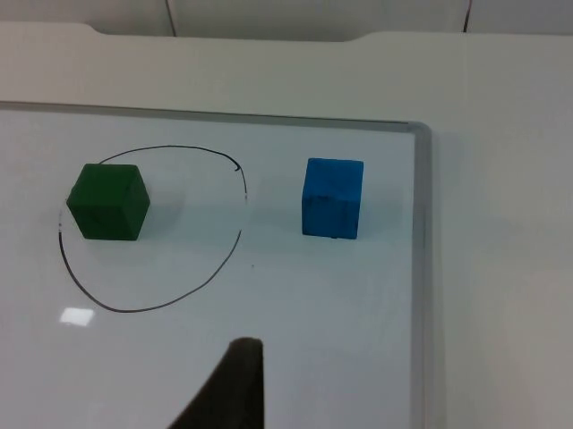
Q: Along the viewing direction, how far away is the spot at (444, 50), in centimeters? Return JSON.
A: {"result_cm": 67.4}
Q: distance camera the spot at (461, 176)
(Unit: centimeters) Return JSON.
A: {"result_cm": 52.6}
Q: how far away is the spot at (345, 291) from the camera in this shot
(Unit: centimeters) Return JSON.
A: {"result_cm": 44.1}
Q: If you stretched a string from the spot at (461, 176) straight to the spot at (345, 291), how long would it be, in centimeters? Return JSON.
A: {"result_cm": 17.9}
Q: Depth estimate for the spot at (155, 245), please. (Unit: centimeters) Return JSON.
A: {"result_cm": 48.8}
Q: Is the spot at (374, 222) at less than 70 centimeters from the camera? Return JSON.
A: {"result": true}
